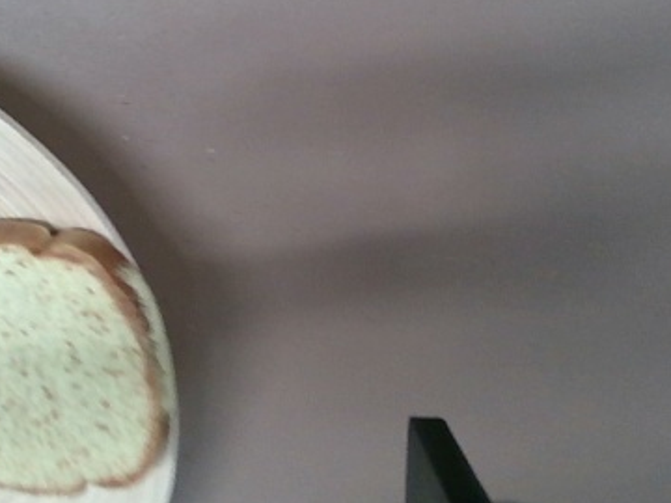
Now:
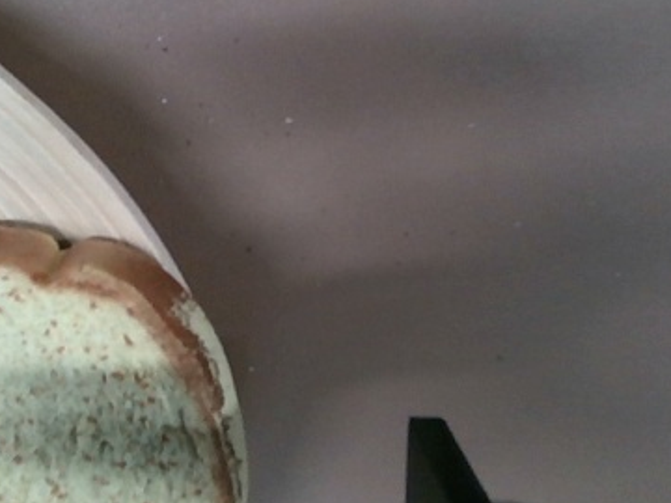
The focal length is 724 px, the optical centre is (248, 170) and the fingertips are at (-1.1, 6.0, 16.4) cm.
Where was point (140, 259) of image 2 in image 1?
[99, 241]
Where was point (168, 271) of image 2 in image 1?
[118, 248]
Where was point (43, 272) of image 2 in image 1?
[38, 248]
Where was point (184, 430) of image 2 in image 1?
[126, 349]
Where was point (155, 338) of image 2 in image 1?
[106, 288]
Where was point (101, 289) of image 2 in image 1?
[72, 258]
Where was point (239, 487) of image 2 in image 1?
[164, 388]
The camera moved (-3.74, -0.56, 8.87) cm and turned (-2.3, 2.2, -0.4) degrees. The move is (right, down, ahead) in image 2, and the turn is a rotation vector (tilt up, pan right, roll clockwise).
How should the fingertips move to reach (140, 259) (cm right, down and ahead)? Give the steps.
Same point in image 1: (99, 241)
Lens distortion: small
Without the rotation = (99, 241) rotated by (2.3, -2.2, 0.4) degrees = (70, 211)
Parallax in x = 70 - 140 = -70 px
Pixels from centre = 70 - 248 = -178 px
Depth = (focal length * move right - pixels from centre * move ahead) / parallax = (724 * (-3.74) - (-178) * 8.87) / (-70) = (-2707.76 - (-1578.86)) / (-70) = -1128.9 / (-70) = 16.1 cm
Right of the camera = (x - centre x) * depth / focal length = (140 - 248) * 16.1 / 724 = -2.4 cm
Down from the camera = (y - centre y) * depth / focal length = (259 - 170) * 16.1 / 724 = 2.0 cm
From the fingertips = (right, down, depth) - fingertips = (-2.4, 2.0, 16.1) - (-1.1, 6.0, 16.4) = (-1.3, -4.0, -0.3) cm
Is that point where the fingertips would close? no
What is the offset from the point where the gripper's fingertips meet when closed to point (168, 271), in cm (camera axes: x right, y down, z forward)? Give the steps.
Same point in image 1: (118, 248)
Lens distortion: small
Without the rotation = (118, 248) rotated by (2.3, -2.2, 0.4) degrees = (89, 218)
Parallax in x = 89 - 168 = -79 px
Pixels from centre = 89 - 248 = -159 px
Depth = (focal length * move right - pixels from centre * move ahead) / parallax = (724 * (-3.74) - (-159) * 8.87) / (-79) = (-2707.76 - (-1410.33)) / (-79) = -1297.43 / (-79) = 16.4 cm
Right of the camera = (x - centre x) * depth / focal length = (168 - 248) * 16.4 / 724 = -1.8 cm
Down from the camera = (y - centre y) * depth / focal length = (271 - 170) * 16.4 / 724 = 2.3 cm
From the fingertips = (right, down, depth) - fingertips = (-1.8, 2.3, 16.4) - (-1.1, 6.0, 16.4) = (-0.7, -3.7, 0.0) cm
Is that point where the fingertips would close? no
